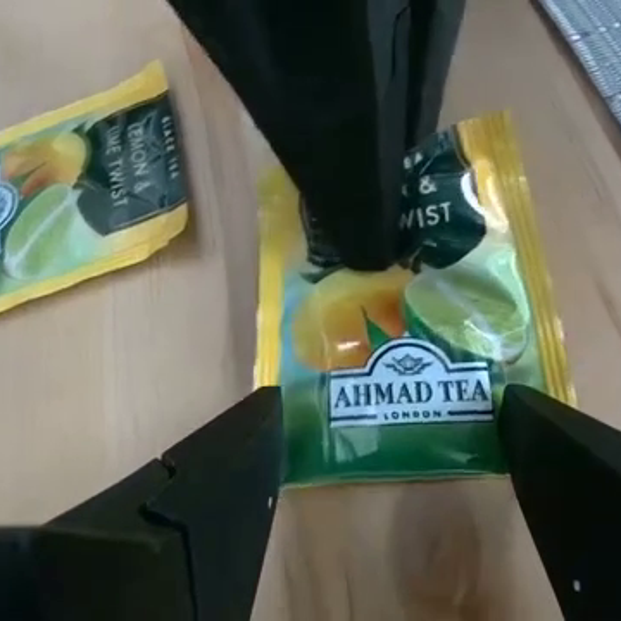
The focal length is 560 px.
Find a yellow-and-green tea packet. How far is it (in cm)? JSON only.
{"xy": [395, 345], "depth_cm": 10.9}
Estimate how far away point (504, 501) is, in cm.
9.8
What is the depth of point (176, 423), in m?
0.120
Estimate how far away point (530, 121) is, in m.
0.132
